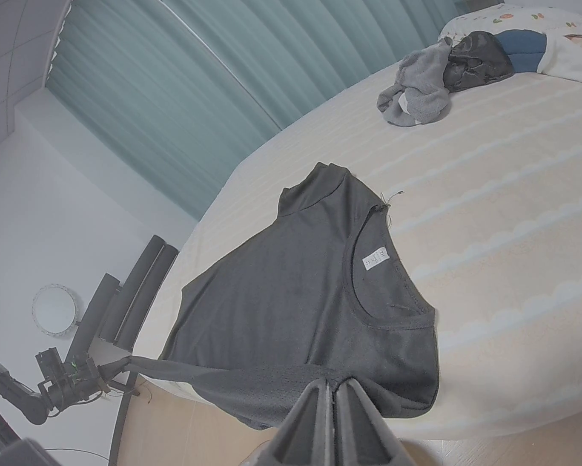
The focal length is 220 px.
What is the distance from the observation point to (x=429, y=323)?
159 mm

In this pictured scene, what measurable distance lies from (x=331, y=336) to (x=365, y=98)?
86.0cm

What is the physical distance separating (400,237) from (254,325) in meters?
0.254

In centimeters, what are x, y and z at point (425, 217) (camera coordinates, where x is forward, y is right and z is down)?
(24.3, 16.5, -2.4)

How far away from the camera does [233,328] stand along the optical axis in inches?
14.42

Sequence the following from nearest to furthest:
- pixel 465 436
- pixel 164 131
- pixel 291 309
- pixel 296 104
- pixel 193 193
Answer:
pixel 465 436
pixel 291 309
pixel 296 104
pixel 164 131
pixel 193 193

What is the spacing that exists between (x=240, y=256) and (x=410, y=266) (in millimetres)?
398

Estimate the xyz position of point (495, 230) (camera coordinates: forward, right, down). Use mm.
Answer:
(166, 205, -10)

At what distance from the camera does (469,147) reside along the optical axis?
10.24 inches

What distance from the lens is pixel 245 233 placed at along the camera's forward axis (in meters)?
0.601

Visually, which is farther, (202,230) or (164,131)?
(164,131)

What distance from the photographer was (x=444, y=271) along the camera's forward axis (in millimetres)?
183

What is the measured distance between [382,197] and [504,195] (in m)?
0.172

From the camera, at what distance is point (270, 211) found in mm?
577

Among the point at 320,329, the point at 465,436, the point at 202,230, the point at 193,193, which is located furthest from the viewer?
the point at 193,193

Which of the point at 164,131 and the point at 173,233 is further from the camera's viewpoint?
the point at 173,233

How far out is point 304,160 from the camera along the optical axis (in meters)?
0.674

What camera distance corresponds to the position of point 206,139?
6.215 feet

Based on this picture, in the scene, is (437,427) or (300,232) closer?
(437,427)

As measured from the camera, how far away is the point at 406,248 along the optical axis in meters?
0.233

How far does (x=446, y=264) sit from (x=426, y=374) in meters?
0.111

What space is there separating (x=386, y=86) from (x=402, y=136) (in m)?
0.497

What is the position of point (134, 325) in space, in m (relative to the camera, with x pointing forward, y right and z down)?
(1.776, -1.519, 0.803)
